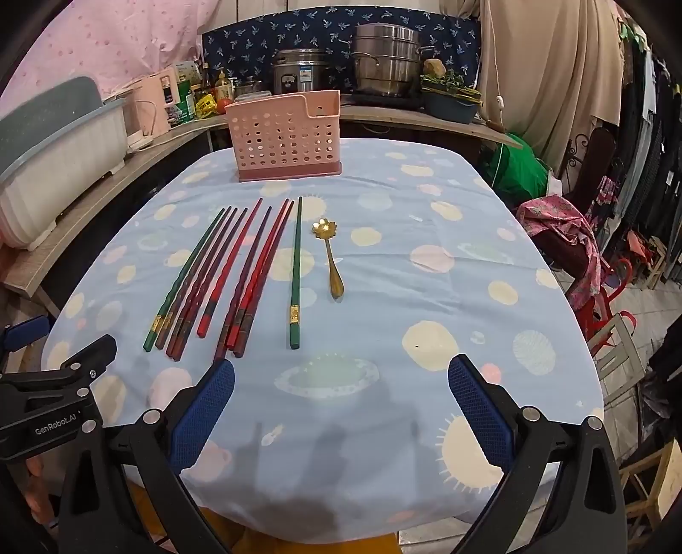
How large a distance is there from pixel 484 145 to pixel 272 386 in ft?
3.70

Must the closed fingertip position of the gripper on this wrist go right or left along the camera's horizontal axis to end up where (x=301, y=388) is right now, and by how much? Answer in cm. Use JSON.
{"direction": "left", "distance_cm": 3.2}

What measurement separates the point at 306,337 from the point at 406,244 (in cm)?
15.6

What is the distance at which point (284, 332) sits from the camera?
0.22 meters

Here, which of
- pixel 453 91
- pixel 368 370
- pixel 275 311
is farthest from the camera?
pixel 453 91

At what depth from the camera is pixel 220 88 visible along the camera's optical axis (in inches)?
35.17

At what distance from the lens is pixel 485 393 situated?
79mm

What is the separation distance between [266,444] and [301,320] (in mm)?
108

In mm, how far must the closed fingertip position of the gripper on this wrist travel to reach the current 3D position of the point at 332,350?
77

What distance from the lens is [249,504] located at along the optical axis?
0.393 ft

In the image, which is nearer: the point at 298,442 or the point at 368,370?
the point at 298,442

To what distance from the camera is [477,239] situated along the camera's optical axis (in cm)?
30.2

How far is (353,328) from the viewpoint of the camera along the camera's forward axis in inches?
8.59

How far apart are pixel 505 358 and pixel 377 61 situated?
102.5 centimetres

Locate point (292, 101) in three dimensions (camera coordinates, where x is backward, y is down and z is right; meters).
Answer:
(-0.324, -0.280, -0.077)

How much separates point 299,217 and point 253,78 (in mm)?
1327

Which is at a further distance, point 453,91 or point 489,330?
point 453,91

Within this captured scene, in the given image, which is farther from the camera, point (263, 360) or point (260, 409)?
point (263, 360)

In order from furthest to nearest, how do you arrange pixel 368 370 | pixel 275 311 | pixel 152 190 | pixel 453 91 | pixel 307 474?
pixel 453 91, pixel 152 190, pixel 275 311, pixel 368 370, pixel 307 474

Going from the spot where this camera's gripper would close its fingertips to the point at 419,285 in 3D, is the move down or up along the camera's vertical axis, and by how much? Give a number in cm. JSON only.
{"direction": "up", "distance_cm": 3.7}

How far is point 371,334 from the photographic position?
0.700 ft

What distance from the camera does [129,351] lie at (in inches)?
7.63

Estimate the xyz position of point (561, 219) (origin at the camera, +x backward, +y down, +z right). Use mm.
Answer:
(-785, -275, 898)

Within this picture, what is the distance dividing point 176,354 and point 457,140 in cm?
103.6

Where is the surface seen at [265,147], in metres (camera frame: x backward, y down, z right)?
(-0.381, -0.229, -0.128)

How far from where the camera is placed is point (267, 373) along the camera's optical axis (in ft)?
0.62

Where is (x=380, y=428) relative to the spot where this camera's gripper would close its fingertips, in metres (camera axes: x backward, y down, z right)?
(-0.031, 0.060, 0.024)
